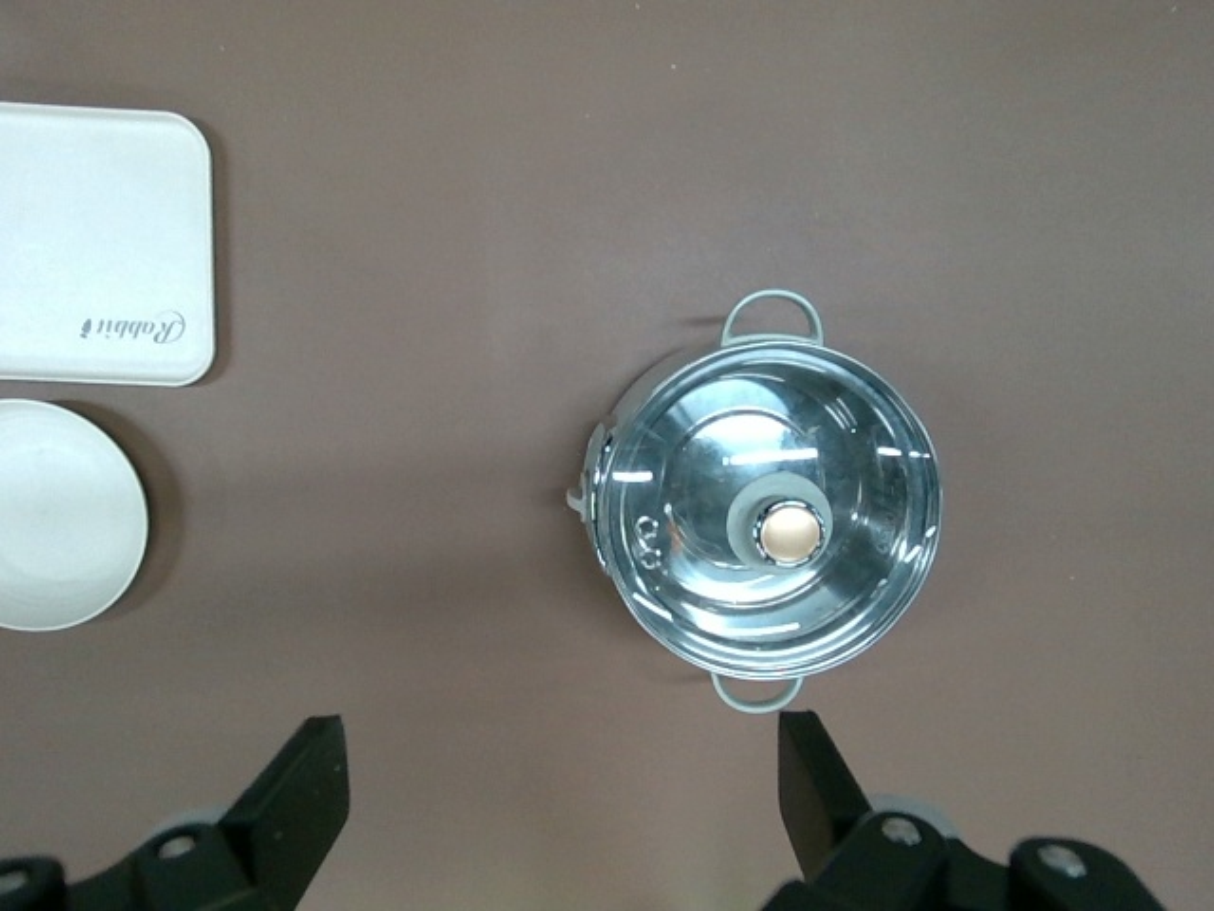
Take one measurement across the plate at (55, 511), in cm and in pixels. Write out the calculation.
Real span: about 18.0 cm
Edge pixels: (74, 412), (74, 625)
Apparent span = 625 - 412 = 213 px
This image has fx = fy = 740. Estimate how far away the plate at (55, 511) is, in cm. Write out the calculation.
Depth = focal length * real span / apparent span = 740 * 18.0 / 213 = 62.5 cm
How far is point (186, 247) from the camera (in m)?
0.602
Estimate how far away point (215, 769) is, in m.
0.656
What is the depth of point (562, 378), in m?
0.624
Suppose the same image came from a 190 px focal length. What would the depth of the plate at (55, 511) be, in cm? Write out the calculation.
Depth = focal length * real span / apparent span = 190 * 18.0 / 213 = 16.1 cm
